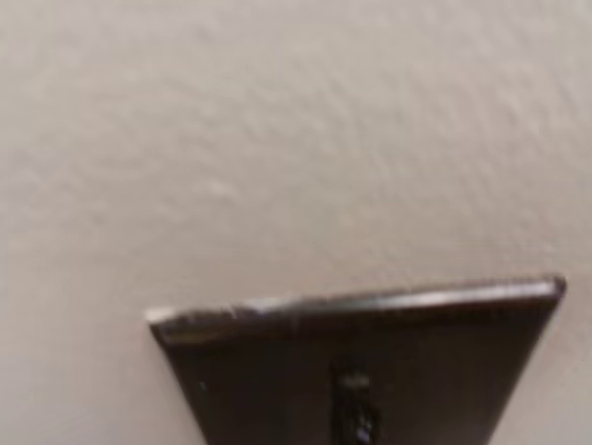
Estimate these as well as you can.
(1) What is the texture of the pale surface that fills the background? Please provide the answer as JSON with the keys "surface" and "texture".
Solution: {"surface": "pale background", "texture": "slightly bumpy"}
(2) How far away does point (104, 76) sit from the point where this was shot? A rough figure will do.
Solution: 8 cm
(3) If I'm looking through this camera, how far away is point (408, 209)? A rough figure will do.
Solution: 10 cm
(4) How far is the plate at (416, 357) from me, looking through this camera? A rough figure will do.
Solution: 12 cm
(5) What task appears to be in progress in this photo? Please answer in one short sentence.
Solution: The camera appears to be viewing what may be a wall switch at close range, possibly in order to operate it, although no action is clearly visible.
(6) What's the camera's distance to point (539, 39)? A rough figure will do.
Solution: 8 cm
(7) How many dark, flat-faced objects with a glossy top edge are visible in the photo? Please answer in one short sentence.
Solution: There is one such object.
